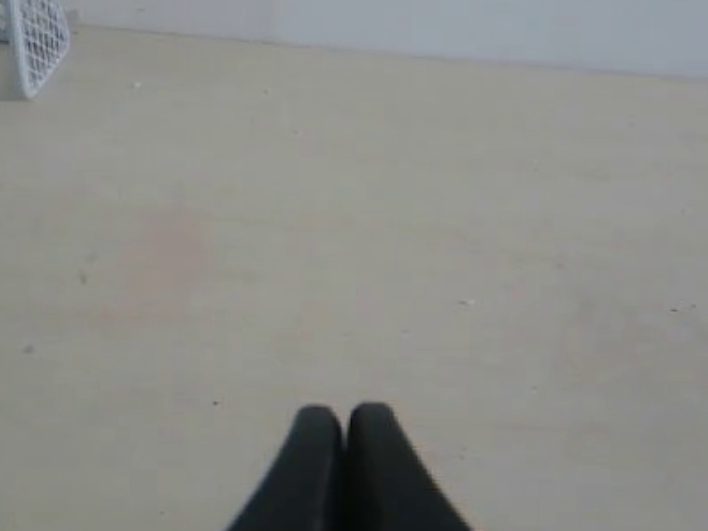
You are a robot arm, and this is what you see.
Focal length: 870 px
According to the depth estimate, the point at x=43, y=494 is 322 millimeters from the camera.
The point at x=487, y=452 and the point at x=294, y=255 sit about 152 millimeters from each other.
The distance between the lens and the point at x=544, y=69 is 676 millimeters.
